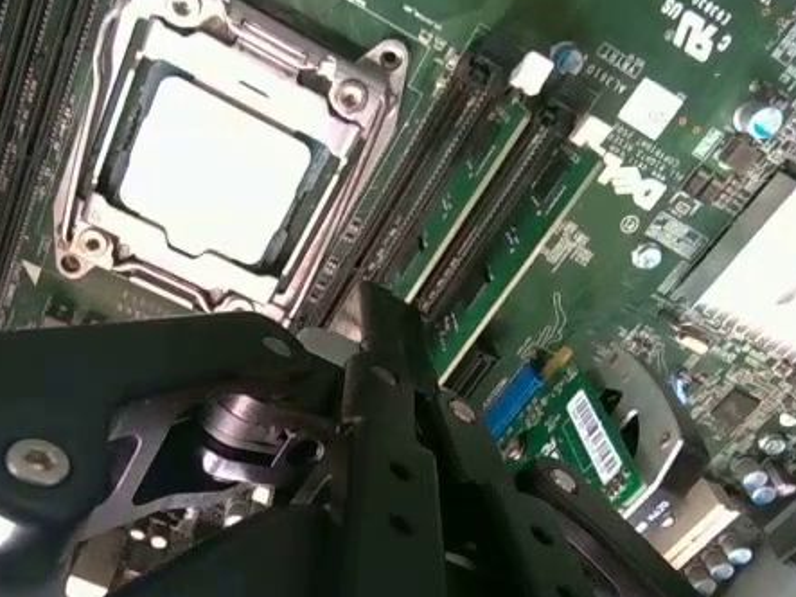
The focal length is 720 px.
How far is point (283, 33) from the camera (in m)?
0.178
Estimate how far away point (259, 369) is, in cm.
11.1
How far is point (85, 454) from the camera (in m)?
0.078
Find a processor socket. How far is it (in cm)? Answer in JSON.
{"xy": [230, 148], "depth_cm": 19.0}
